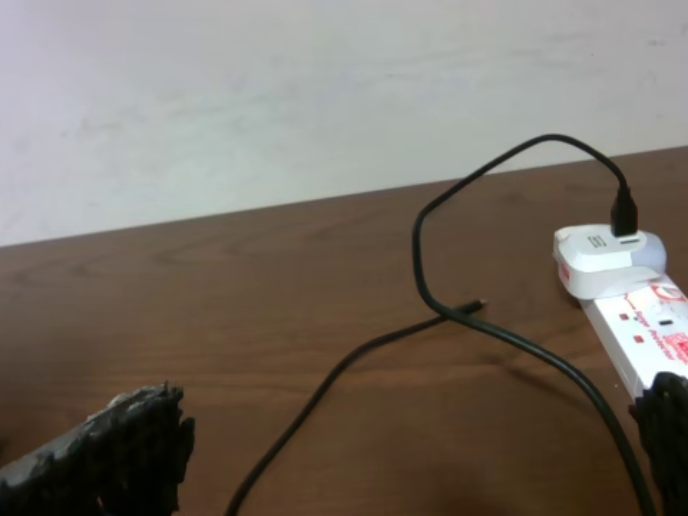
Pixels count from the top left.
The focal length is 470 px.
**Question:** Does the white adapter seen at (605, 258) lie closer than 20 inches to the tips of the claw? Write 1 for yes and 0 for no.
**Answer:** 1

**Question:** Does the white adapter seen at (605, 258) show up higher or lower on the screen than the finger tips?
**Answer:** Higher.

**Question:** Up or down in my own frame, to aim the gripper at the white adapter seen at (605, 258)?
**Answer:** Down.

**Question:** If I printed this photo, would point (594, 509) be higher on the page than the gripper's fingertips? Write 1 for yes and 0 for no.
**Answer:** 0.

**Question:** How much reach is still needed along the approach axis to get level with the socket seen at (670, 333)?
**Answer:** 0.171 metres.

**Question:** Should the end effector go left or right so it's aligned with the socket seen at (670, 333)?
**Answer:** Right.

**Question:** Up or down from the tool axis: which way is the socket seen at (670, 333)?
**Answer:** Down.

